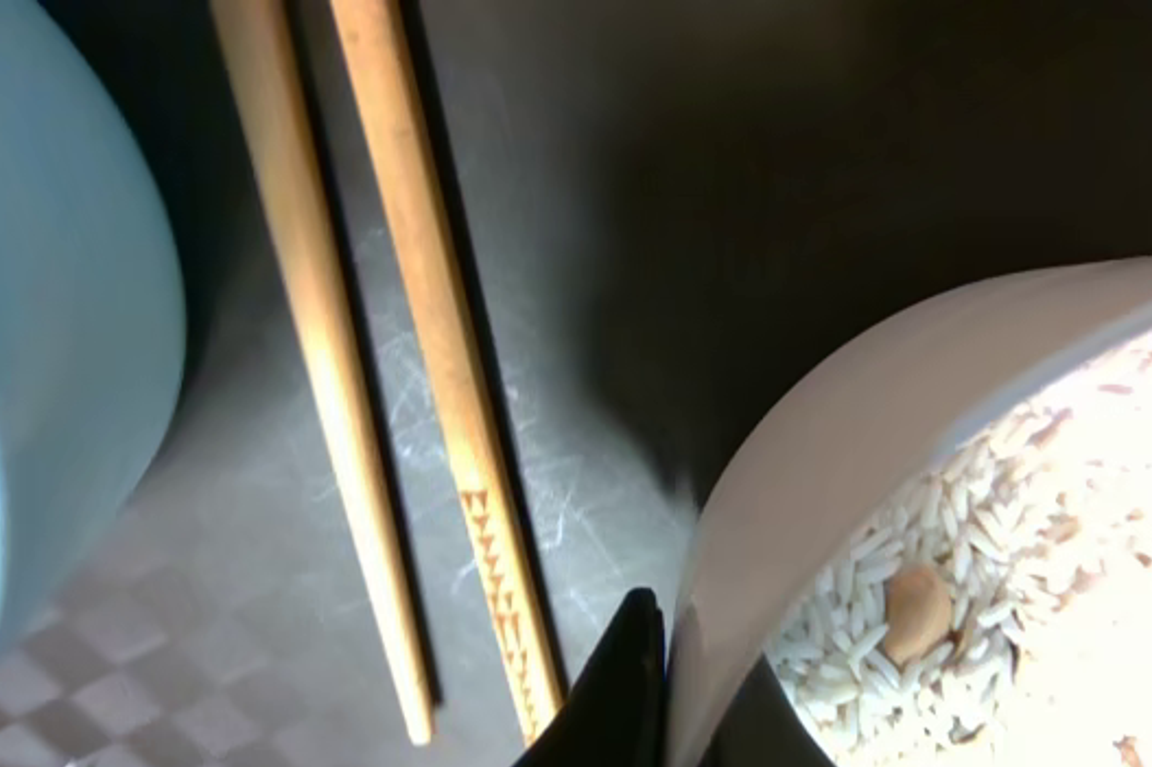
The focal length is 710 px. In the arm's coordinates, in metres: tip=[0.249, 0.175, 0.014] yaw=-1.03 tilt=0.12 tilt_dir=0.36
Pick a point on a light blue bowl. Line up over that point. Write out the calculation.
Light blue bowl: at (79, 302)
Spot straight below the gripper: (665, 555)
Offset right in the picture ≈ -0.062 m
Offset up in the picture ≈ 0.048 m
Picture right, in the arm's axes = (cos(yaw), sin(yaw)) = (cos(-1.03), sin(-1.03)) = (0.515, -0.857)
Picture up, in the arm's axes = (-sin(yaw), cos(yaw)) = (0.857, 0.515)
Move = offset right * picture right + offset up * picture up = -0.062 * (0.515, -0.857) + 0.048 * (0.857, 0.515) = (0.009, 0.078) m
Goal = tip + move = (0.249, 0.175) + (0.009, 0.078) = (0.258, 0.253) m
Distance to move = sqrt(0.009^2 + 0.078^2) = 0.079 m
Lined up already (within 0.02 m)? 0.079 >= 0.02, so no
